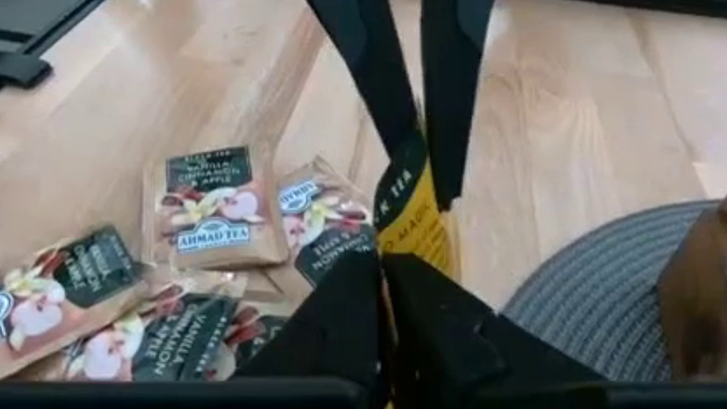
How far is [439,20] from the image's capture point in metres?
0.116

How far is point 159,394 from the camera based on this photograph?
35 mm

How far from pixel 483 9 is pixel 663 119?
0.980 feet

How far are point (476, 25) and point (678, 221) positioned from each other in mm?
233

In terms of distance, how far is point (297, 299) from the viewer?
242mm

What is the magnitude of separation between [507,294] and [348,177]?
3.94 inches

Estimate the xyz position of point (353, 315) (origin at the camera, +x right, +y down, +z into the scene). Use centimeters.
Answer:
(-0.1, 1.5, 7.6)

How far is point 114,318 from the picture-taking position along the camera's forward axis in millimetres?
215

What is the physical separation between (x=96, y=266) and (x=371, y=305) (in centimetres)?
19.1

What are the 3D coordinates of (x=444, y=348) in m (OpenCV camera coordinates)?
(0.009, 0.017, 0.069)

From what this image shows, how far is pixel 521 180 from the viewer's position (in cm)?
31.3

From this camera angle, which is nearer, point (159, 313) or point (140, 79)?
point (159, 313)

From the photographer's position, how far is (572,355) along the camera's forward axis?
0.238m

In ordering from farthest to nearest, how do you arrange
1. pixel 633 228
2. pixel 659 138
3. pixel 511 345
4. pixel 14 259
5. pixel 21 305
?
1. pixel 659 138
2. pixel 633 228
3. pixel 14 259
4. pixel 21 305
5. pixel 511 345

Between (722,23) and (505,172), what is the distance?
0.295 metres

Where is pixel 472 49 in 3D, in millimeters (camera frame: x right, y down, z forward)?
(22, -32, 118)

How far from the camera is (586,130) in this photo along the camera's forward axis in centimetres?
35.2

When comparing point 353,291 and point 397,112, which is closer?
point 353,291

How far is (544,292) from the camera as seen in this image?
25.9 centimetres

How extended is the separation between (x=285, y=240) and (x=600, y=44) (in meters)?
0.305

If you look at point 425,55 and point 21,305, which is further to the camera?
point 21,305

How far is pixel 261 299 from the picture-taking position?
0.789 ft

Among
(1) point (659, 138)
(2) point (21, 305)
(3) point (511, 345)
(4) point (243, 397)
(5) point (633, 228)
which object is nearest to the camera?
(4) point (243, 397)
